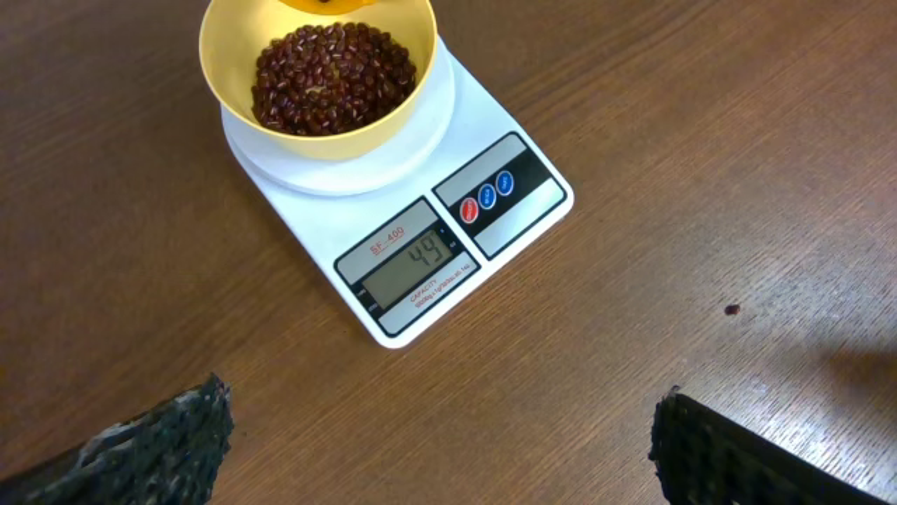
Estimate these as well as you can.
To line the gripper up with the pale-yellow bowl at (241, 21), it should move 114 millimeters to the left and 77 millimeters up.
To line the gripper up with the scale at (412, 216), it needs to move 21 millimeters to the left.
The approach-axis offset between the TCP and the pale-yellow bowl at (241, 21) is 209 millimeters.
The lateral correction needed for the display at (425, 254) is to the left.
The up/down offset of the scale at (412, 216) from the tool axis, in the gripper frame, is 28 millimeters down.
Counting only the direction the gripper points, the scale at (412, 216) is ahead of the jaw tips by 183 millimeters.
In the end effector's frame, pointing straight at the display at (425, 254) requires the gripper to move down.
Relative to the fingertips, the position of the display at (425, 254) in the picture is higher.
